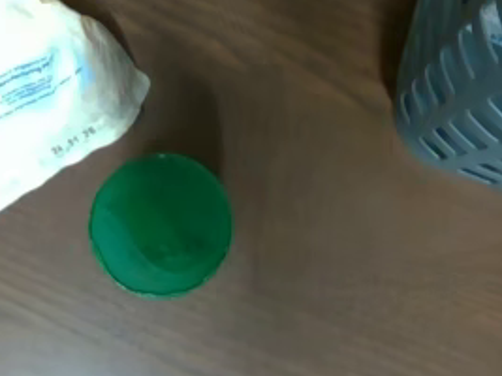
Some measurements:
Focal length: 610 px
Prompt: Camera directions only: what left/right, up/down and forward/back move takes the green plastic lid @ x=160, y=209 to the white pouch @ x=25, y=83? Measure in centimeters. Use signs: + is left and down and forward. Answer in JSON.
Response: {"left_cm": 7.8, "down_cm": -6.1, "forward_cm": 5.2}

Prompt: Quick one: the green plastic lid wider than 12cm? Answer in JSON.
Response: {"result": false}

